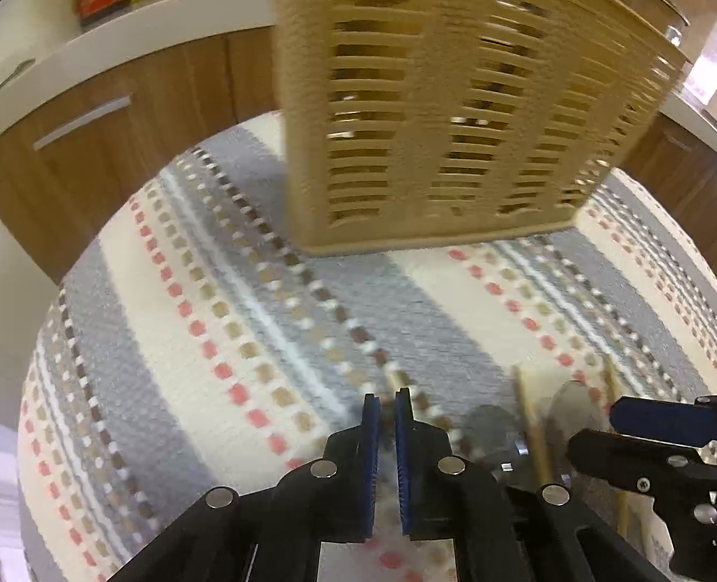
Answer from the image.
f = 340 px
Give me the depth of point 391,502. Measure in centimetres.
About 10.9 centimetres.
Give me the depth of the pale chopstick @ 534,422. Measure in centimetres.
About 12.5 centimetres.
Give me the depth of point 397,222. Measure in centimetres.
About 15.4 centimetres.
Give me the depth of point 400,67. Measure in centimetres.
About 8.5 centimetres.
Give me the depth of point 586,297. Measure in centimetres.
About 16.2 centimetres.
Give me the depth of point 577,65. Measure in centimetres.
About 8.0 centimetres.
